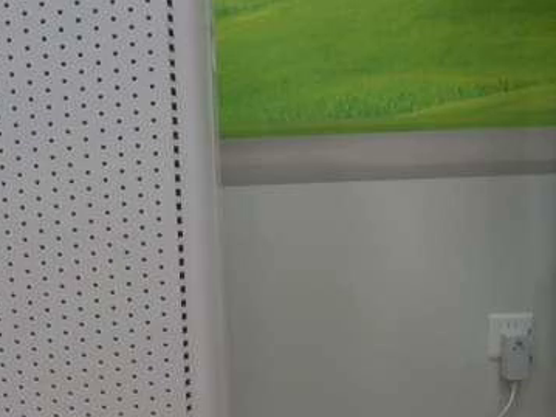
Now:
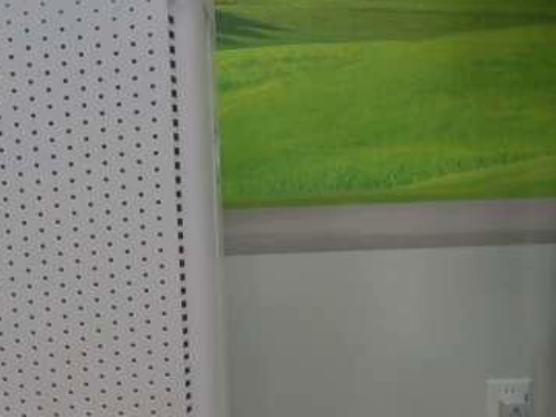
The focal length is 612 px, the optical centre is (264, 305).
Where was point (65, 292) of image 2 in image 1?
[57, 165]
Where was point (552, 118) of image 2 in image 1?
[554, 44]
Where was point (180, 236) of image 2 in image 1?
[175, 106]
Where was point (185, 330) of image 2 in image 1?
[180, 206]
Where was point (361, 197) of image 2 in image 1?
[361, 126]
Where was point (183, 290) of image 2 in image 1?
[178, 164]
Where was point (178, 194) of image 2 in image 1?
[173, 62]
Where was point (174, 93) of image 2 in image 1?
out of view
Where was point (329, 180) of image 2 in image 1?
[328, 109]
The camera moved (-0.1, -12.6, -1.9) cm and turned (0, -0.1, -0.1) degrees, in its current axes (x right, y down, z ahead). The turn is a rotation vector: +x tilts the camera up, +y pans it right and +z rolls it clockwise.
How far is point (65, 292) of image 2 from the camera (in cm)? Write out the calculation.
In image 1: (57, 165)
Lens distortion: small
Without the rotation = (57, 165) rotated by (0, 0.1, 0.1) degrees = (58, 165)
Parallax in y = 165 - 292 = -127 px
Pixels from centre = 165 - 305 = -140 px
Depth = (focal length * move down - pixels from centre * move ahead) / parallax = (612 * (-12.6) - (-140) * (-1.9)) / (-127) = (-7711.2 - 266) / (-127) = -7977.2 / (-127) = 62.8 cm
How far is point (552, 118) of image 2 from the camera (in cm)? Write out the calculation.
In image 1: (554, 44)
Lens distortion: small
Without the rotation = (554, 44) rotated by (0, 0.1, 0.1) degrees = (556, 44)
Parallax in y = 44 - 118 = -74 px
Pixels from centre = 44 - 305 = -261 px
Depth = (focal length * move down - pixels from centre * move ahead) / parallax = (612 * (-12.6) - (-261) * (-1.9)) / (-74) = (-7711.2 - 495.9) / (-74) = -8207.1 / (-74) = 110.9 cm
